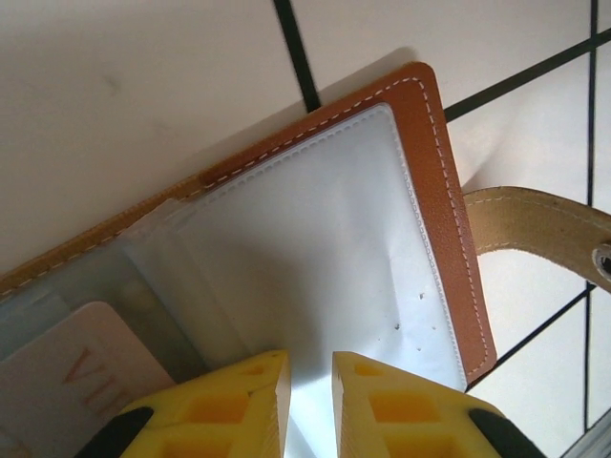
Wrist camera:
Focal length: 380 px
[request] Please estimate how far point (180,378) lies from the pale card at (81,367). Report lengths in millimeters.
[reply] 20 millimeters
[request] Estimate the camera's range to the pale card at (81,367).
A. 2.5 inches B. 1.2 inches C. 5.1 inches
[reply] A
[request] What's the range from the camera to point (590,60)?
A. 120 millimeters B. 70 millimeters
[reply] A
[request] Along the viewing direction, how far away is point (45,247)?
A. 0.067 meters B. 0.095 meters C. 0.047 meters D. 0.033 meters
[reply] A
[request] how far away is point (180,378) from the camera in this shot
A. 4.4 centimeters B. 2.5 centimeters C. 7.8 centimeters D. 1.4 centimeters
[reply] C
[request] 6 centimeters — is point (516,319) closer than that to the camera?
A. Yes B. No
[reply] B
